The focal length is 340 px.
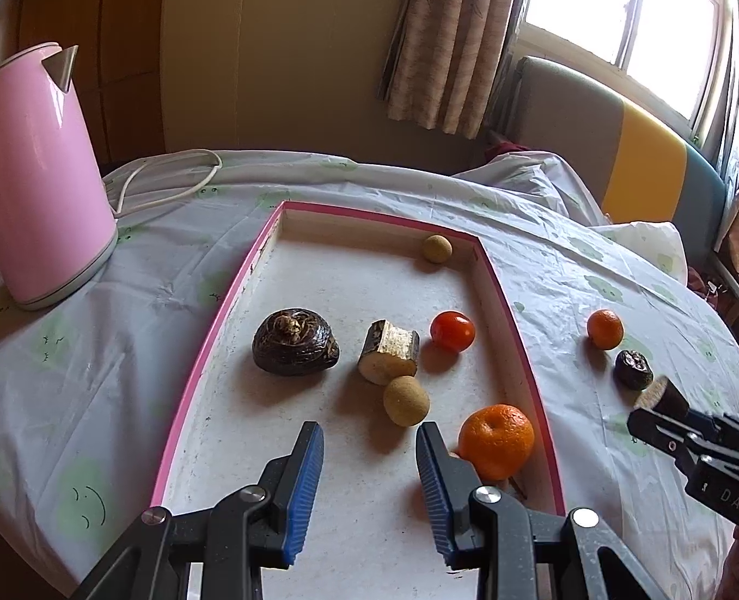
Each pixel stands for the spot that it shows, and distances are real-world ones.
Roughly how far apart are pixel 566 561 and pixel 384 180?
0.423 m

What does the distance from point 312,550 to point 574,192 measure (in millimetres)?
914

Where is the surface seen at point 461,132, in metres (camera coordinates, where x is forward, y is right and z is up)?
(0.978, 0.298, 0.561)

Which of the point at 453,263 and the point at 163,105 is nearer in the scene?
the point at 453,263

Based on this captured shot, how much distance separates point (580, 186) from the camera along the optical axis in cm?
71.2

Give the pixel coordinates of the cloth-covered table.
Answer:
(77, 343)

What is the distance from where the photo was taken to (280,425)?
0.162 metres

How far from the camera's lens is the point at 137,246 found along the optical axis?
27.3 centimetres

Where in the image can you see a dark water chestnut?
(296, 343)

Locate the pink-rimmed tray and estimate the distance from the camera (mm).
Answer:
[213,338], 168 mm

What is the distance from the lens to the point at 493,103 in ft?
3.208

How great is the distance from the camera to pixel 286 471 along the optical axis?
82mm

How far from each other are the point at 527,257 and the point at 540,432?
250 millimetres

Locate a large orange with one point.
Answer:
(496, 441)

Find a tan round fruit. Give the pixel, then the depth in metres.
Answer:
(405, 400), 0.164 metres

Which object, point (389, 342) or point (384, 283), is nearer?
point (389, 342)

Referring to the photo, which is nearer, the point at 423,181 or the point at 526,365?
the point at 526,365

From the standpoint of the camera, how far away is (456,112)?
915 mm

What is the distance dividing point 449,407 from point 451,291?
113 millimetres

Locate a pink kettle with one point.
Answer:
(39, 180)

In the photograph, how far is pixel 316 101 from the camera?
1130 millimetres

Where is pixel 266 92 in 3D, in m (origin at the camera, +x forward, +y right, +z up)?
(1.126, -0.408, 0.855)

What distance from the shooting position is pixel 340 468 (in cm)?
15.1
